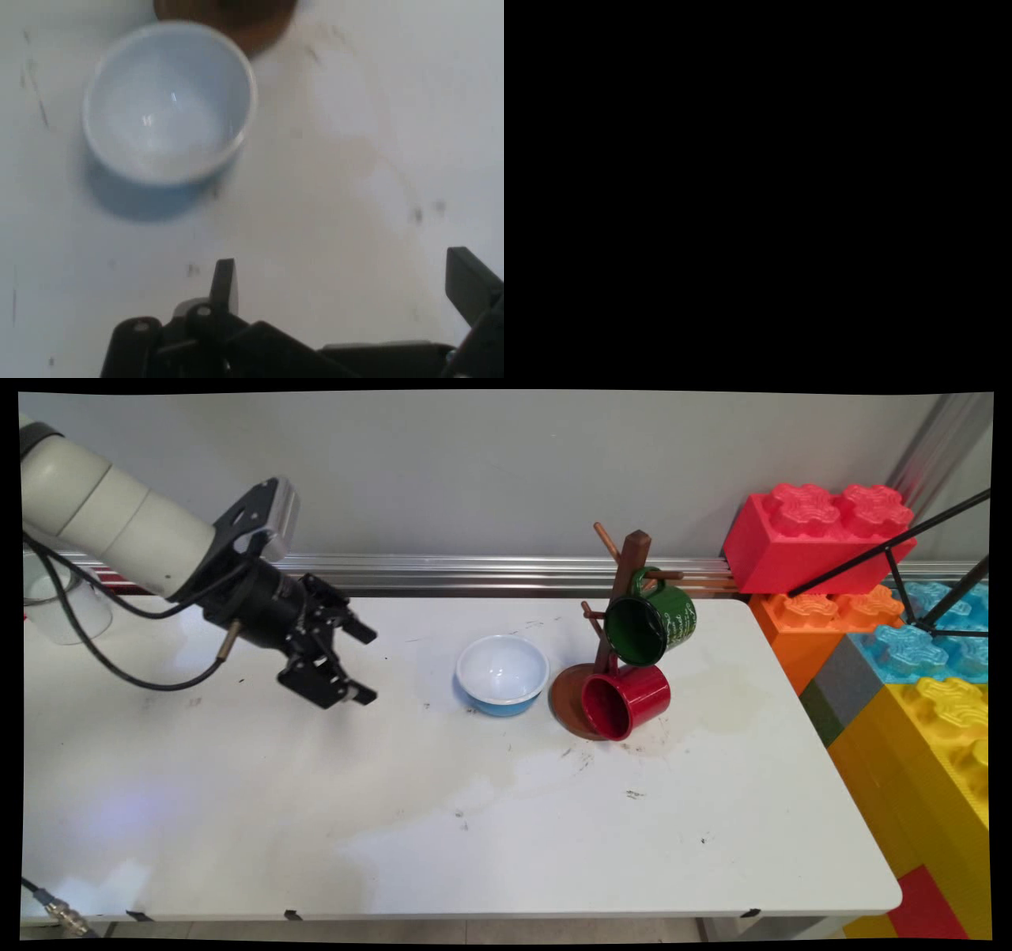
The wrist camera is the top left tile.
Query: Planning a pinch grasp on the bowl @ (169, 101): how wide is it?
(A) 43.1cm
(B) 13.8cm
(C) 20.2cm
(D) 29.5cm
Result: B
